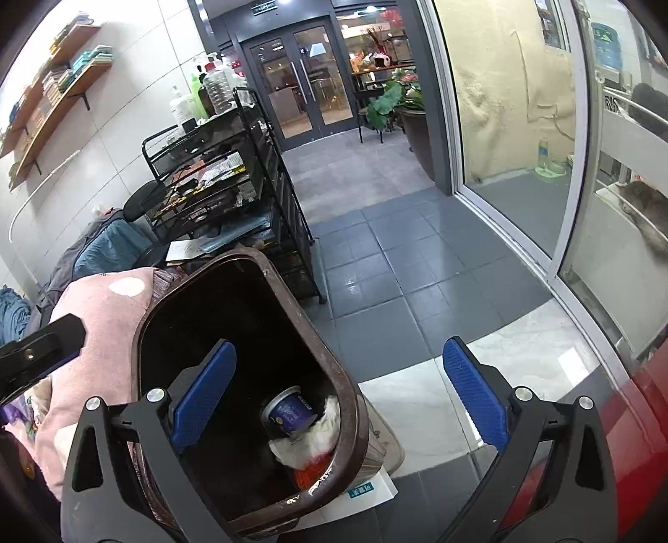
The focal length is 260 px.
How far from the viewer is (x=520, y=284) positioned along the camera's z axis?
0.841m

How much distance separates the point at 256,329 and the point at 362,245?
3.366 ft

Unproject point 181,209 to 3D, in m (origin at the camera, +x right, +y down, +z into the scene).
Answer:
(-0.399, -0.159, 0.576)

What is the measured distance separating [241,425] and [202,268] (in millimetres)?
272

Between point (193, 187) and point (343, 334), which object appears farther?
point (343, 334)

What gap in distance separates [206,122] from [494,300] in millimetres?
1144

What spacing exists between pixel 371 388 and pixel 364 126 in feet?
12.939

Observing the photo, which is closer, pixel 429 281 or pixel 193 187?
pixel 193 187

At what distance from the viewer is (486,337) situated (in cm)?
75.0

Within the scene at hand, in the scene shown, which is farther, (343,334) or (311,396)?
(343,334)

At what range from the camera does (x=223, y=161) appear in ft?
1.934

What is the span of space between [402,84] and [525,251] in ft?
4.777

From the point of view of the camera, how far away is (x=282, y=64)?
3.032 m

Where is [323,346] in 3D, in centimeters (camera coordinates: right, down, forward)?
(-0.8, 5.4, 18.0)

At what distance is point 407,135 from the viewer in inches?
66.78

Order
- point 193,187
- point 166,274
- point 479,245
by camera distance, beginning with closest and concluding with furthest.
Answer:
point 166,274 → point 193,187 → point 479,245

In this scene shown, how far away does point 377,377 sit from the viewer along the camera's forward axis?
0.798m

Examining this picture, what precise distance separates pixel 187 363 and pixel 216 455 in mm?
140

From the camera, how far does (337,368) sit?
16.3 cm

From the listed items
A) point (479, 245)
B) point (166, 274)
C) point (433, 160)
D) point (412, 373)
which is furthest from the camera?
point (433, 160)

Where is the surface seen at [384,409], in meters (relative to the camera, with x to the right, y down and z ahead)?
(0.150, 0.414, 0.688)

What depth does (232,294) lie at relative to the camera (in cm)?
34.0

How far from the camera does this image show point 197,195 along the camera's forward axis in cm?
56.9
